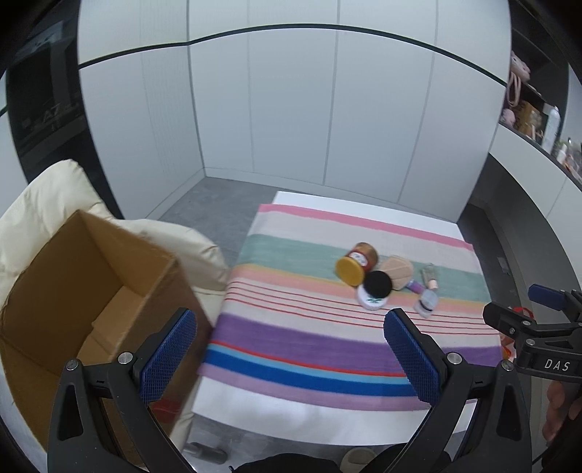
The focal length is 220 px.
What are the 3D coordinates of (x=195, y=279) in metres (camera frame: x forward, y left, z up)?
(0.409, 0.184, -0.065)

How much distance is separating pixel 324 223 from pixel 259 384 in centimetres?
36.3

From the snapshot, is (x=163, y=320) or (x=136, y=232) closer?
(x=163, y=320)

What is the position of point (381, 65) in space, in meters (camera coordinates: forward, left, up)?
(0.726, -0.434, 0.850)

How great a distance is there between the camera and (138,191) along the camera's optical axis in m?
1.007

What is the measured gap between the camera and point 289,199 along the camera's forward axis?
1.884 feet

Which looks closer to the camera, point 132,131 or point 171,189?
point 132,131

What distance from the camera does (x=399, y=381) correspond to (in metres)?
0.266

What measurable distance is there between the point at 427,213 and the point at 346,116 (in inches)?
29.70

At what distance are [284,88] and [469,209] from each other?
1.688 meters

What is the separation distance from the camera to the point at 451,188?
3.325 feet

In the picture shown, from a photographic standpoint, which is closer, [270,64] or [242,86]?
[270,64]

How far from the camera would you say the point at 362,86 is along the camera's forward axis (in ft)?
2.762

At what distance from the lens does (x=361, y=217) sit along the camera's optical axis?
53.0cm

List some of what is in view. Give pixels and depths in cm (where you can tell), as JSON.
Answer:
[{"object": "white table", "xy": [327, 418], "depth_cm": 23.5}, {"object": "open cardboard box", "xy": [84, 291]}, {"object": "cream padded chair", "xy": [40, 207]}]

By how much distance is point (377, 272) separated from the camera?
377 millimetres

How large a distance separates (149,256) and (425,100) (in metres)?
1.220

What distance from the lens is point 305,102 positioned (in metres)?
0.996
